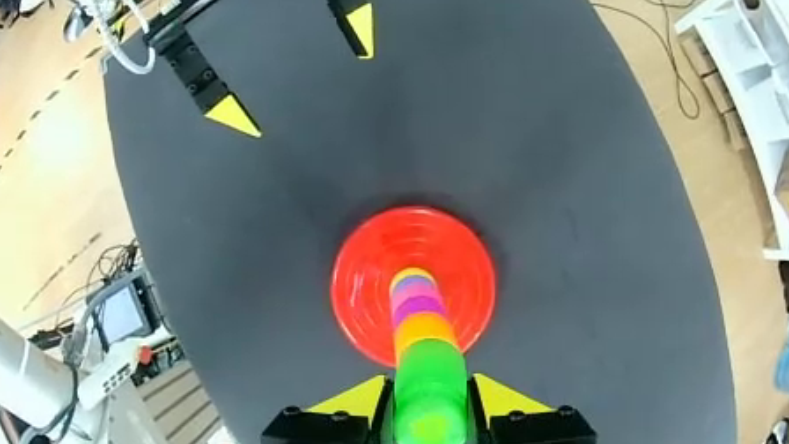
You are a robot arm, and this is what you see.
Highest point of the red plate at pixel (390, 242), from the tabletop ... 1.0 in
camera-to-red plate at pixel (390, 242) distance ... 14.3 in
